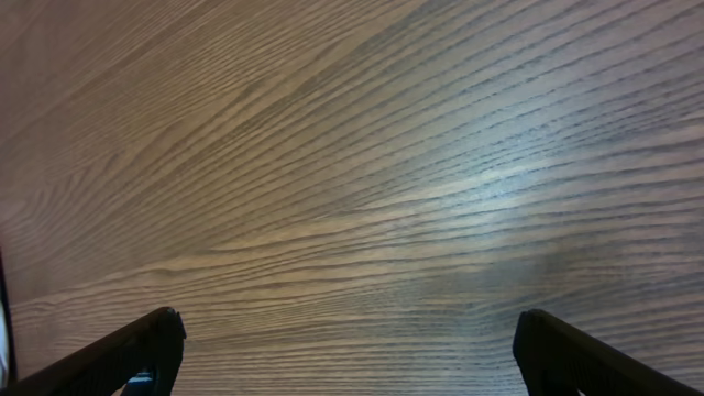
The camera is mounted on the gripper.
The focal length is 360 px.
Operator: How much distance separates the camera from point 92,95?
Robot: approx. 0.383 meters
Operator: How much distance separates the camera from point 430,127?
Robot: approx. 0.225 meters
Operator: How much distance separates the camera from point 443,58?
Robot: approx. 0.224 meters
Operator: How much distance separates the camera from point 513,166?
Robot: approx. 0.204 meters
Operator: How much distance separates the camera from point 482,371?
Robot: approx. 0.207 meters
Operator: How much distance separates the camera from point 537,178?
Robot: approx. 0.199 meters
